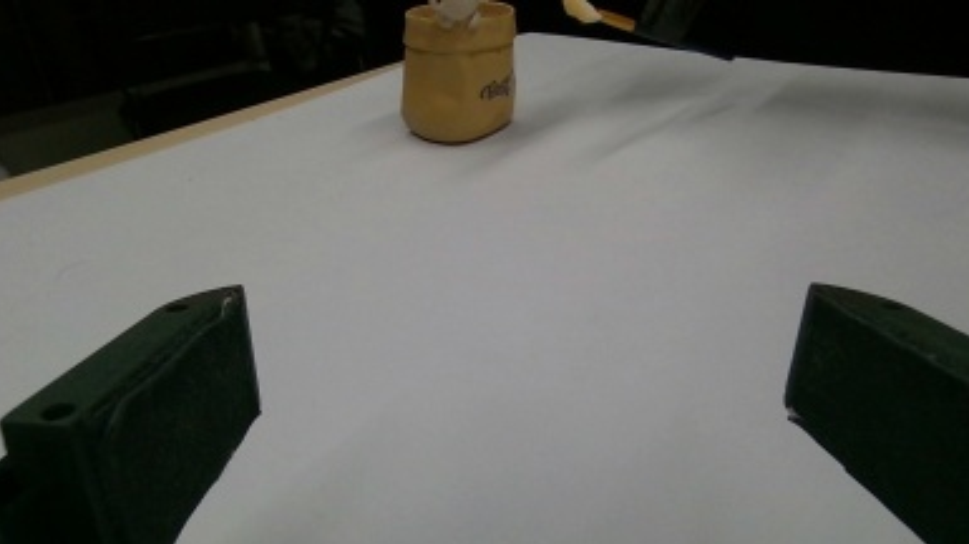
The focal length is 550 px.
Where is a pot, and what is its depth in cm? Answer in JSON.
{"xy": [461, 66], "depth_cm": 35.1}
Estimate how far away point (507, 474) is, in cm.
16.7
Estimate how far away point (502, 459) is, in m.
0.172
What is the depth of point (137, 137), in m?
1.075
